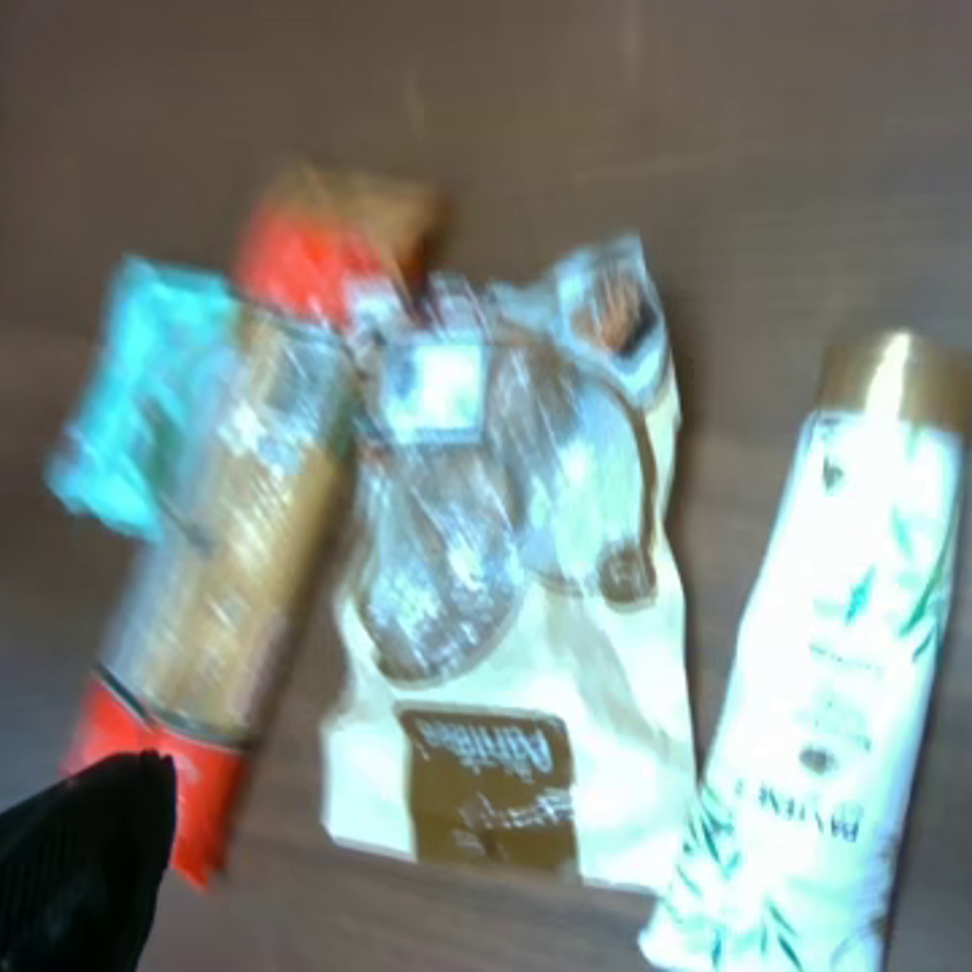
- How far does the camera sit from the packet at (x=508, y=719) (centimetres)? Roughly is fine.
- 32 centimetres.
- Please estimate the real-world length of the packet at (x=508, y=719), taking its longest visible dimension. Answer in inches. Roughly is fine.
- 9 inches.
